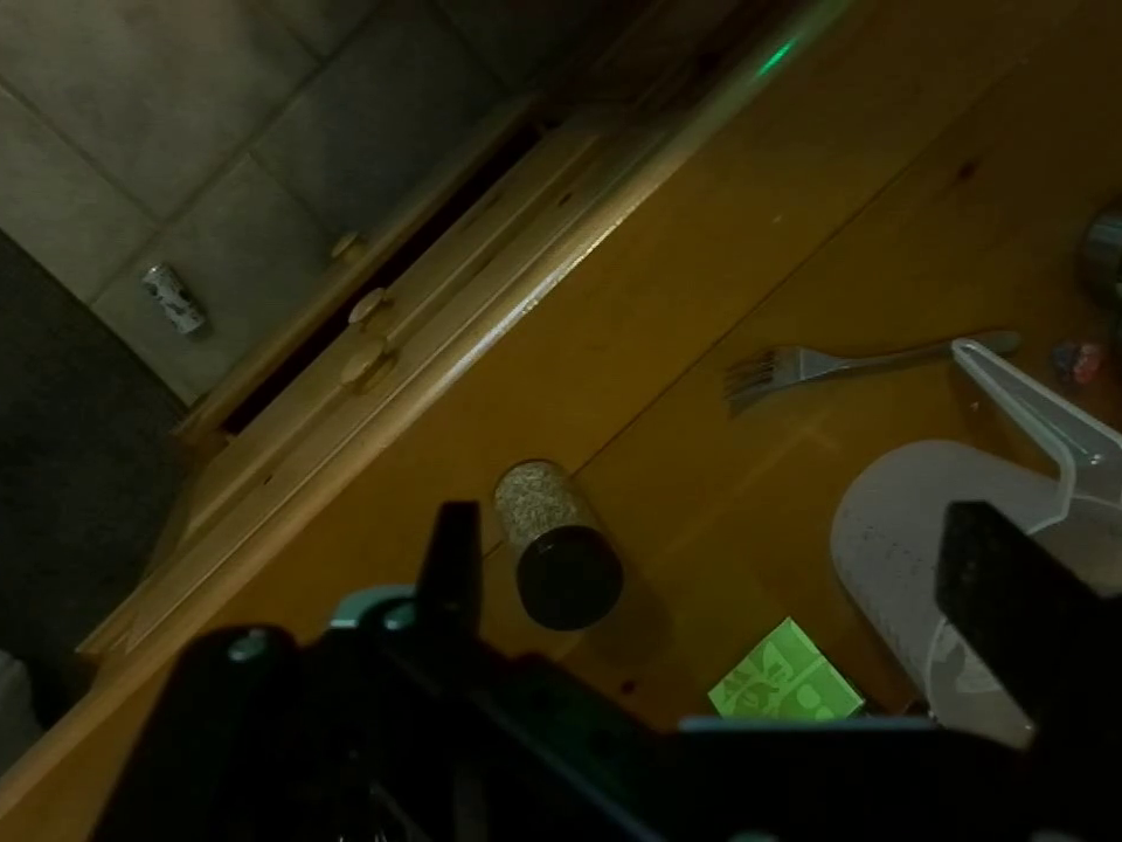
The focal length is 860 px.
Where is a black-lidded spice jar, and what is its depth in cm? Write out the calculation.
Pixel: (569, 571)
Edge pixels: (517, 563), (596, 523)
Size in the image = √((596 - 517)² + (563 - 523)²) = 89 px
True size ≈ 3.8 cm
Depth = focal length × true size / size in the image = 860 × 3.8 / 89 = 36.7 cm
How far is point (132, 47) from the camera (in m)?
1.008
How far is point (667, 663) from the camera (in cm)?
50.4
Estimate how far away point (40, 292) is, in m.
1.117
